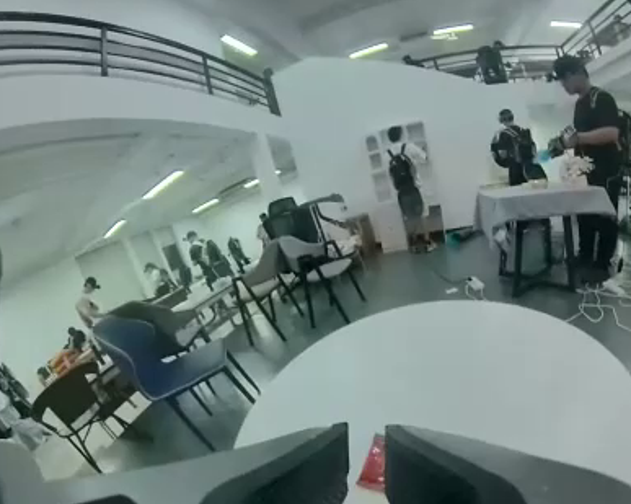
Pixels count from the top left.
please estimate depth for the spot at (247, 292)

Roughly 2.11 metres.

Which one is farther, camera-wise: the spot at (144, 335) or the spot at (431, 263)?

The spot at (431, 263) is more distant.

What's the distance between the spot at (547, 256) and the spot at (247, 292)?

~2.66 metres

